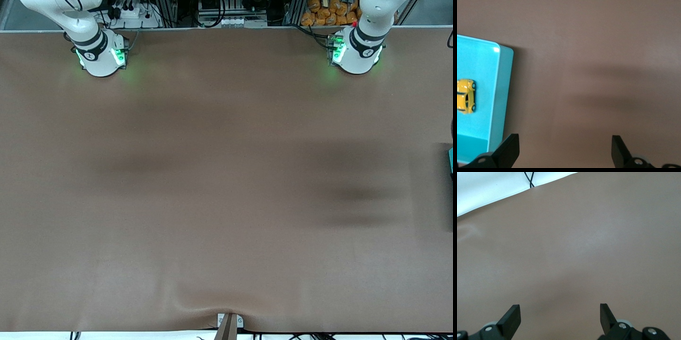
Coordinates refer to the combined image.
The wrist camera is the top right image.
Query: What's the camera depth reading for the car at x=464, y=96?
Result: 18.1 in
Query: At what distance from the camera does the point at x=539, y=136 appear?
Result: 19.6 in
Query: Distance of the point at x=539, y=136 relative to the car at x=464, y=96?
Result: 9.7 in
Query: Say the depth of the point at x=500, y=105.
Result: 17.3 in
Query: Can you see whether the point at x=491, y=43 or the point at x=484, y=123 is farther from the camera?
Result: the point at x=484, y=123
